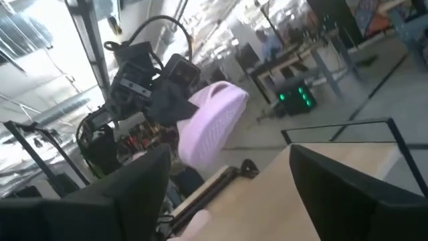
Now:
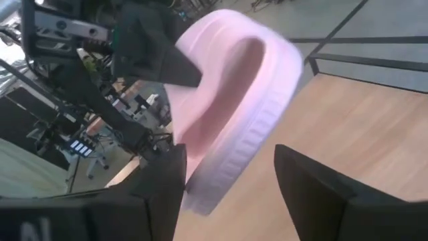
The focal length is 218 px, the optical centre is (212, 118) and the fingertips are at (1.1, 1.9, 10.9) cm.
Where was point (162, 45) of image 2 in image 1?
[180, 100]
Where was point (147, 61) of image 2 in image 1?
[170, 108]
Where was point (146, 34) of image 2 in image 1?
[173, 94]
